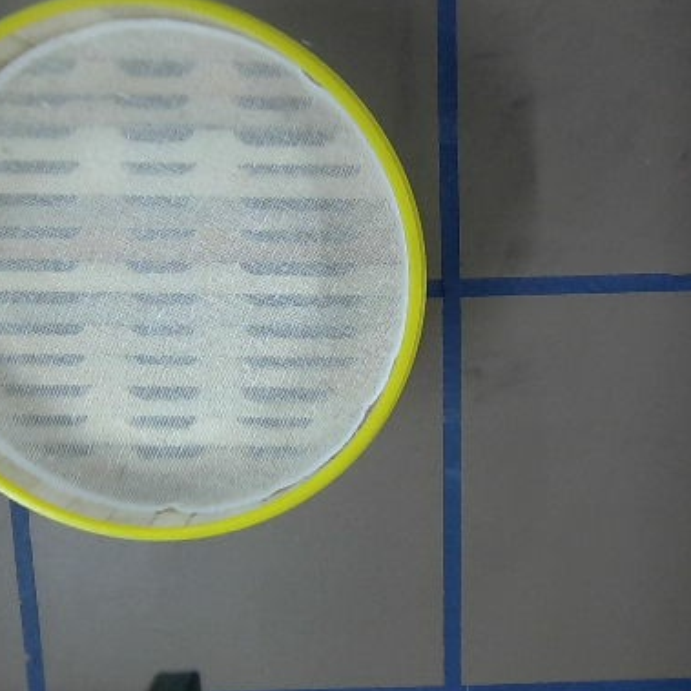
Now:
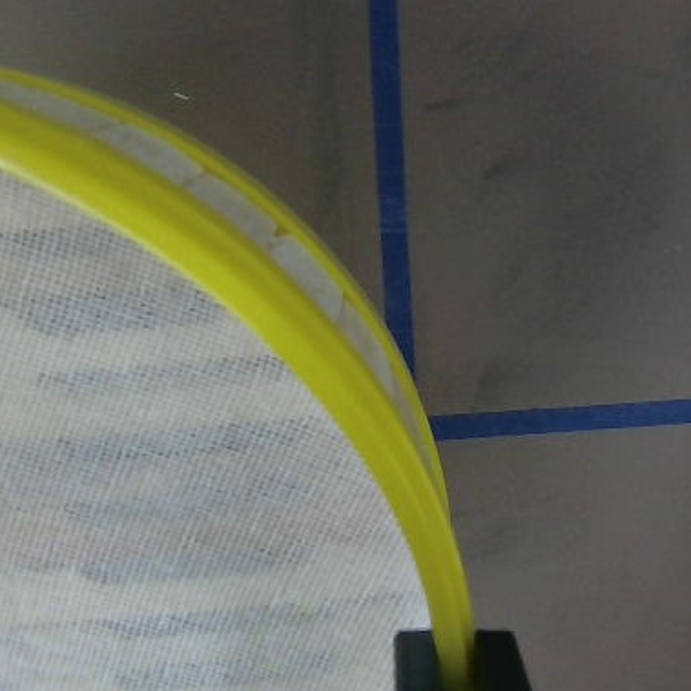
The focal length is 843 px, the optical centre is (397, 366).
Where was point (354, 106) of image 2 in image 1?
[424, 54]
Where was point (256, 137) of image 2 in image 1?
[356, 73]
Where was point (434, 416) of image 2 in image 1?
[473, 278]
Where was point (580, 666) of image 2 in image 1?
[573, 477]
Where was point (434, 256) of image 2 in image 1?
[476, 161]
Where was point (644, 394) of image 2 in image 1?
[623, 269]
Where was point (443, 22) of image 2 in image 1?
out of view
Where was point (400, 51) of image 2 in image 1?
[457, 18]
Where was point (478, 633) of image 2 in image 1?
on the gripper
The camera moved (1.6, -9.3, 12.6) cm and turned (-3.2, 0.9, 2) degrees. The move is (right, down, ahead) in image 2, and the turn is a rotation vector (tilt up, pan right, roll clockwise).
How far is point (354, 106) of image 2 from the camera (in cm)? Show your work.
Match in image 1: (424, 54)
Lens distortion: small
With the camera's turn undone = (424, 54) rotated by (3.2, -0.9, -2) degrees = (399, -1)
Disparity in y = -1 − 106 = -107 px
Pixels from centre = -1 − 366 = -367 px
Depth = (focal length × move down − pixels from centre × move ahead) / disparity = (843 × (-9.3) − (-367) × 12.6) / (-107) = (-7839.9 − (-4624.2)) / (-107) = -3215.7 / (-107) = 30.1 cm
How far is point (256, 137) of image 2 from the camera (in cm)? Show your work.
Match in image 1: (356, 73)
Lens distortion: small
With the camera's turn undone = (356, 73) rotated by (3.2, -0.9, -2) degrees = (330, 21)
Disparity in y = 21 − 137 = -116 px
Pixels from centre = 21 − 366 = -345 px
Depth = (focal length × move down − pixels from centre × move ahead) / disparity = (843 × (-9.3) − (-345) × 12.6) / (-116) = (-7839.9 − (-4347)) / (-116) = -3492.9 / (-116) = 30.1 cm
